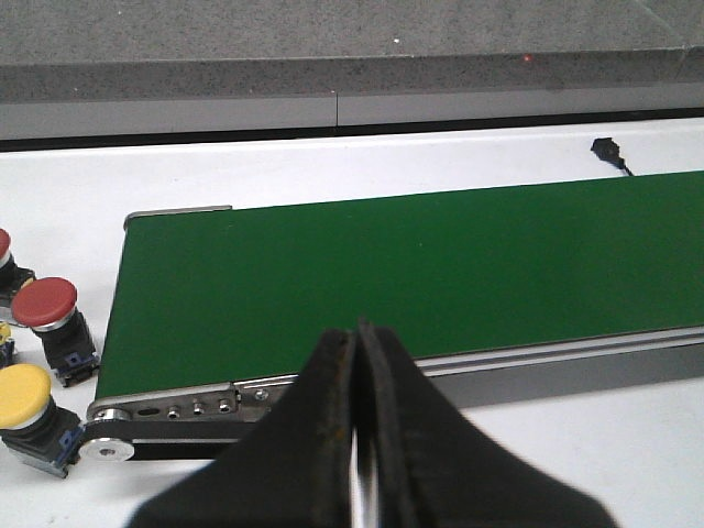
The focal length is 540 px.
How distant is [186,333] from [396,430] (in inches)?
11.23

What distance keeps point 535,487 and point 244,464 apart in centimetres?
3.4

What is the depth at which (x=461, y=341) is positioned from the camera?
1.113ft

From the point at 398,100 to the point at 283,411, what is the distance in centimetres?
53.9

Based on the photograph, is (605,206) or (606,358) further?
(605,206)

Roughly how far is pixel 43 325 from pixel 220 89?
0.979ft

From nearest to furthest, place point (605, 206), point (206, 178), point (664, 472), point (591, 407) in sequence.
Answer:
point (664, 472) → point (591, 407) → point (605, 206) → point (206, 178)

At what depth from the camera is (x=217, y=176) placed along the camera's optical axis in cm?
54.9

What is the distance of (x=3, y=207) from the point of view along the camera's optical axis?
1.661 ft

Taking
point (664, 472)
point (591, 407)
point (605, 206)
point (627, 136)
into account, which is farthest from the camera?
point (627, 136)

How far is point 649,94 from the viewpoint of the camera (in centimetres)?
63.1

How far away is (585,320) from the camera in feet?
1.160

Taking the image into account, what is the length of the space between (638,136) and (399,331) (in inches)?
17.56

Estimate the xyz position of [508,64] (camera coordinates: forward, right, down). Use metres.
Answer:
(0.561, 0.161, -0.181)

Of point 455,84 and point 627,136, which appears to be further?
point 627,136

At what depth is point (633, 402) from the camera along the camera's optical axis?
390 mm

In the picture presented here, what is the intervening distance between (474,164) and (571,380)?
0.260m

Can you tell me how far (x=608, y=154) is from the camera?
0.584 metres

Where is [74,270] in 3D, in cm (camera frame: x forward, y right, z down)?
(45.8, -23.5, 2.6)

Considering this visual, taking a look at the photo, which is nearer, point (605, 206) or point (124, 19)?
point (605, 206)

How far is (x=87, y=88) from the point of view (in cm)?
52.9

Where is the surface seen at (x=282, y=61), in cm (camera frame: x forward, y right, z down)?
(52.9, -6.9, -17.4)

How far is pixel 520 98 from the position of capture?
60.8 centimetres
